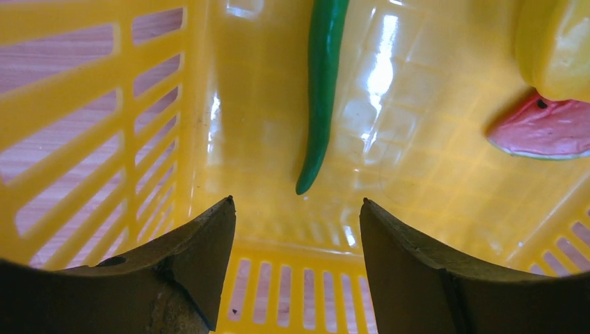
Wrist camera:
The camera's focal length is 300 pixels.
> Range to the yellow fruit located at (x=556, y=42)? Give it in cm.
11.4
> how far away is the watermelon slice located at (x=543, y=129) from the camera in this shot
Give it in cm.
15.7
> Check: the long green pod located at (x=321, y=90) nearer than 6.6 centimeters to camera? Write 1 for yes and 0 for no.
0
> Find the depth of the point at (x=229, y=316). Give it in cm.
17.3
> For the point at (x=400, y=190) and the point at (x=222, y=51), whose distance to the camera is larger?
point at (x=400, y=190)
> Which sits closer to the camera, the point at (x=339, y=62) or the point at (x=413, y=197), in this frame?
point at (x=339, y=62)
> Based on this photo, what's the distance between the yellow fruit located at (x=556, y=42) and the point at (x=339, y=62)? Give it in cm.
8.7
